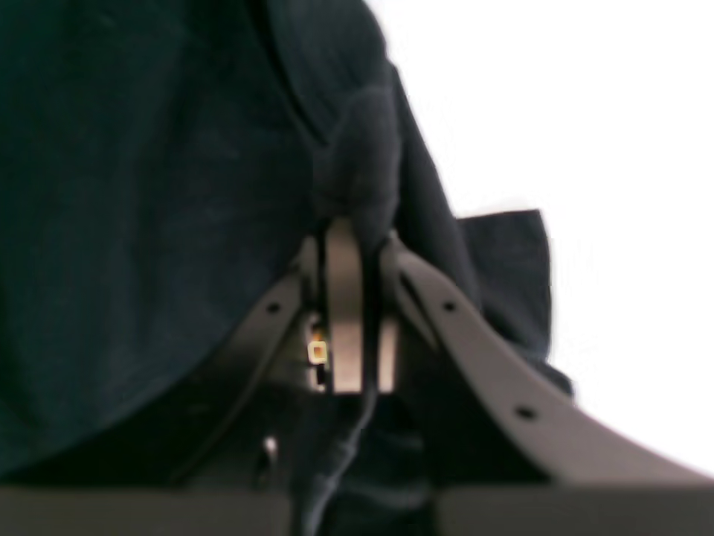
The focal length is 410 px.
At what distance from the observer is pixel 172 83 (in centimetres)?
15.6

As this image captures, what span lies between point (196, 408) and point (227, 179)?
0.117 meters

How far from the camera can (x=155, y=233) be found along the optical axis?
0.528 ft

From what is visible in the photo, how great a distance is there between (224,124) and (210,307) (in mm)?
72

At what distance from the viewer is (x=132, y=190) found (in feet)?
0.522

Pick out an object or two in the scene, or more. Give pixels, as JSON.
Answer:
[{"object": "fabric", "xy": [70, 222]}, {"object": "worktop", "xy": [666, 187]}]

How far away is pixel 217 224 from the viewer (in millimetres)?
161

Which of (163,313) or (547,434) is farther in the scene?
(163,313)

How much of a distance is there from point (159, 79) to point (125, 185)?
0.043 m

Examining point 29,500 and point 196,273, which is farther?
point 196,273

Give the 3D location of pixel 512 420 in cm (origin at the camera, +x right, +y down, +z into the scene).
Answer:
(2.1, 2.0, 5.4)

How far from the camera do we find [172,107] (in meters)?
0.157

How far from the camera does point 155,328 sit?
16.4cm

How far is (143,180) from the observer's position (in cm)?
15.9

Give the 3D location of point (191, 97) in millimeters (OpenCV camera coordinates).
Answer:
(-63, -65, 157)

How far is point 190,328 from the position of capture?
0.539ft
